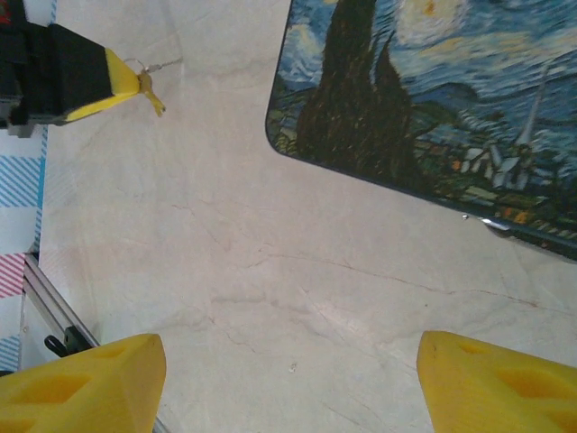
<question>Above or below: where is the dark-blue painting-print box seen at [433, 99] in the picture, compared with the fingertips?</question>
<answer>above</answer>
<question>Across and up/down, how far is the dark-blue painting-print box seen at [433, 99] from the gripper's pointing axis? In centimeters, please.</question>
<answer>right: 4.7, then up: 5.6</answer>
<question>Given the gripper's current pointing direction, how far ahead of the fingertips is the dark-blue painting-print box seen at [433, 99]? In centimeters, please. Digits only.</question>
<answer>5.3</answer>
